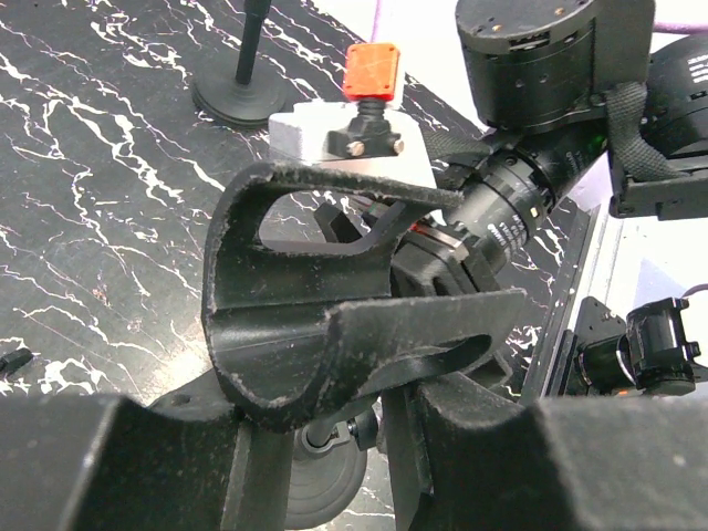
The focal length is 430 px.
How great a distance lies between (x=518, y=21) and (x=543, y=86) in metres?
0.030

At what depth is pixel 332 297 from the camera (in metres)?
0.103

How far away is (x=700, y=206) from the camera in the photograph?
0.650 ft

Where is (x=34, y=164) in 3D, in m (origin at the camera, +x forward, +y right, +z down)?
(0.396, -0.287, -0.097)

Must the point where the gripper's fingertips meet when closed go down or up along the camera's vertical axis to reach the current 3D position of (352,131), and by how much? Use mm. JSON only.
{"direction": "up", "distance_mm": 69}

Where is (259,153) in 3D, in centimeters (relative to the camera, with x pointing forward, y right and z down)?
(48.9, -9.8, -13.1)

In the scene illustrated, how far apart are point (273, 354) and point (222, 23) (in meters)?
0.580

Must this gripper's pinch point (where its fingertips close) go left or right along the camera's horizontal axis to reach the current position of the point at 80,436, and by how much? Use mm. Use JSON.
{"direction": "left", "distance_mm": 18}

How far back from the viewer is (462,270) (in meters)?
0.185

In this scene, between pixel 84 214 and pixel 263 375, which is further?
pixel 84 214

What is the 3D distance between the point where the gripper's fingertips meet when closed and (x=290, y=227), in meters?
0.326

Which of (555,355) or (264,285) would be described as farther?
(555,355)

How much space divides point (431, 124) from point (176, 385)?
1.556ft

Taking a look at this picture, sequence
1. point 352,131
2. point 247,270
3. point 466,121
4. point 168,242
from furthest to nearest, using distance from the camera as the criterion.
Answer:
point 466,121 → point 168,242 → point 352,131 → point 247,270

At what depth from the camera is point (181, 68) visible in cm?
49.9

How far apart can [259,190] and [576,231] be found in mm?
691

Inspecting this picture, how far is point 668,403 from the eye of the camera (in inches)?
1.39

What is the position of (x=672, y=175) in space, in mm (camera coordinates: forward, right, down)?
(191, 146, -42)

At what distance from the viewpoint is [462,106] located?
64.9 cm

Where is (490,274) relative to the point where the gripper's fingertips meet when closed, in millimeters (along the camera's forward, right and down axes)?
(54, 70, -15)

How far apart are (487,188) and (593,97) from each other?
5.9 centimetres

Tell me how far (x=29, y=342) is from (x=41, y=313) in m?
0.024

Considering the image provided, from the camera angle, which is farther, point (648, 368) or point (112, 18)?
point (112, 18)

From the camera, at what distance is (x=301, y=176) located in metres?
0.068

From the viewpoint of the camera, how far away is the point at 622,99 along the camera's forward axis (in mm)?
185

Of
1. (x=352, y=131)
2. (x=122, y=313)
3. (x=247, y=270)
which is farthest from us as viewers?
(x=122, y=313)

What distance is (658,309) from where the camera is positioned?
43.3 cm
